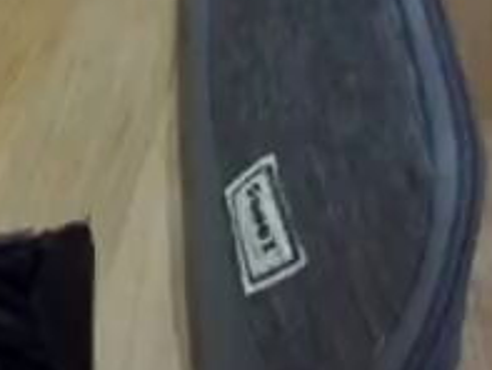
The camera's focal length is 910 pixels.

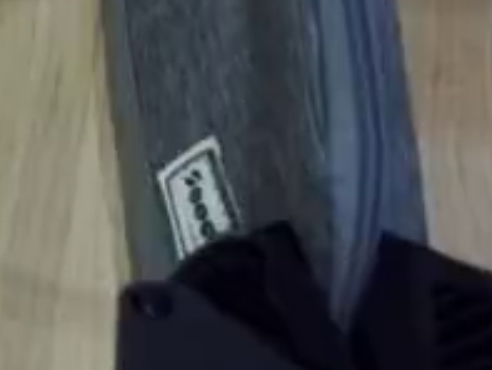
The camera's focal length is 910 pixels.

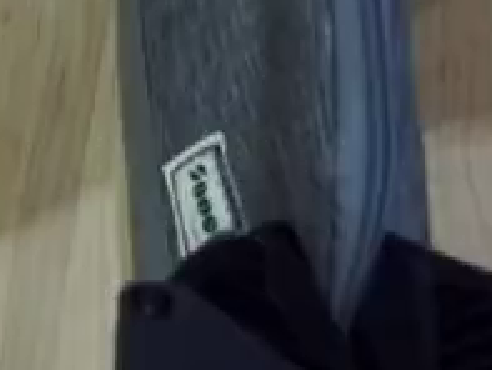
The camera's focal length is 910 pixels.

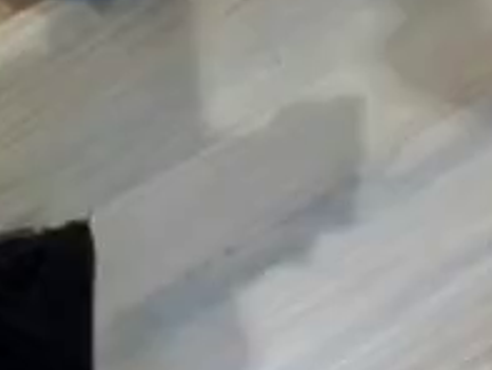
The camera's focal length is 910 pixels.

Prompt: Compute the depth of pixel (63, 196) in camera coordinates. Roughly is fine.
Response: Its depth is about 39 centimetres.

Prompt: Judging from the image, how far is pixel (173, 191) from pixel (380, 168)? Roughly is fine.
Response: Around 10 centimetres, point to point.

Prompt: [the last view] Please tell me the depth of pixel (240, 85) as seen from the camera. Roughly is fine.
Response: The camera is 41 centimetres from pixel (240, 85).

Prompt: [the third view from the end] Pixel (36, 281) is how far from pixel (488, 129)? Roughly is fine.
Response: Approximately 16 centimetres.

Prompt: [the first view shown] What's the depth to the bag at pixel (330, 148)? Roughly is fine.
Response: Depth: 25 centimetres.

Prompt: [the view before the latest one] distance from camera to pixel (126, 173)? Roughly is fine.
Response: Approximately 27 centimetres.

